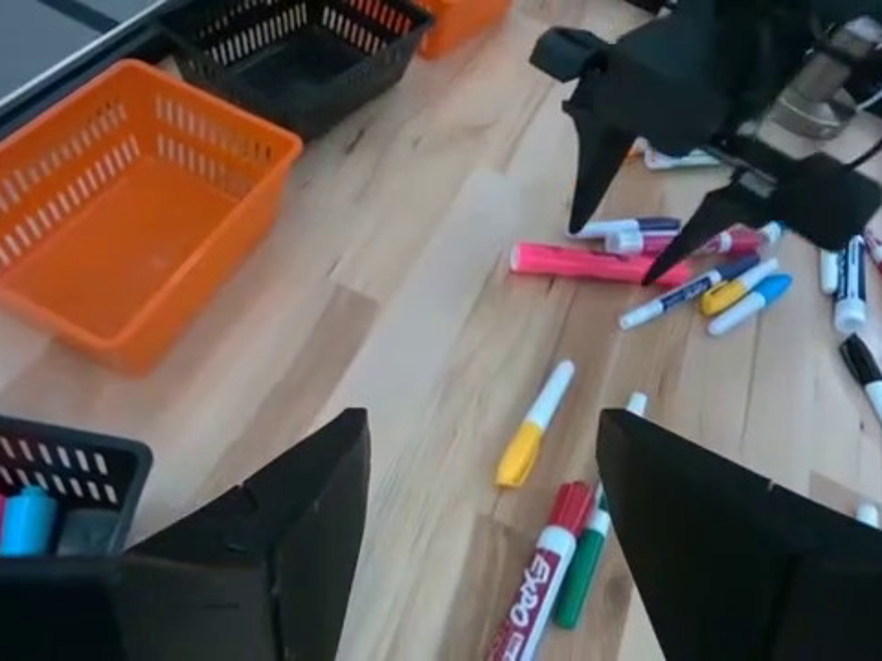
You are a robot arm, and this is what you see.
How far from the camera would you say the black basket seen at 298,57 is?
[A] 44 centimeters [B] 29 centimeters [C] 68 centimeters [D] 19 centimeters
[A]
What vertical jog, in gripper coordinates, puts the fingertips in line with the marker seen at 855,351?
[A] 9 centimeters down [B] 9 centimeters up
[A]
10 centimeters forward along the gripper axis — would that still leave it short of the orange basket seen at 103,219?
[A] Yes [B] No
[A]
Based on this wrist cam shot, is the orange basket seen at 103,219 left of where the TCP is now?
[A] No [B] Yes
[B]
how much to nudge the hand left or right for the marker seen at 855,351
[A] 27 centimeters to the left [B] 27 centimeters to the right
[B]
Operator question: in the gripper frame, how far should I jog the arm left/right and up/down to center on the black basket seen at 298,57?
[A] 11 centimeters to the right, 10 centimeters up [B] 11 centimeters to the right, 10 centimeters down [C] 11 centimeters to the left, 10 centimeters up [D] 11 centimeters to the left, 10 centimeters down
[C]
